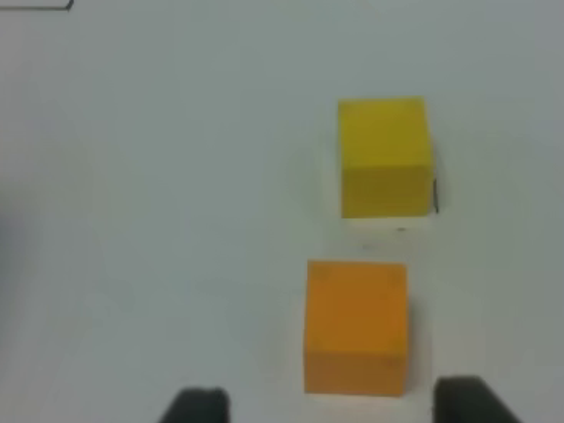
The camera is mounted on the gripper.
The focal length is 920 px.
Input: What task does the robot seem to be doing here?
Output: probably picking up or stacking blocks
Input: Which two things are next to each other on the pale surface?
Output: a yellow block and an orange block
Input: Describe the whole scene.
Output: A yellow block and an orange block sit close together on a plain, pale grey surface, with the orange one nearer the bottom of the view. Two dark, blurry shapes at the bottom edge look like the gripper's fingertips. There is also a thin dark line in the top left corner and a soft shadow at the left edge.
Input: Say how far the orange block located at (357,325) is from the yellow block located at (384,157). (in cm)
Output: approx. 8.4 cm
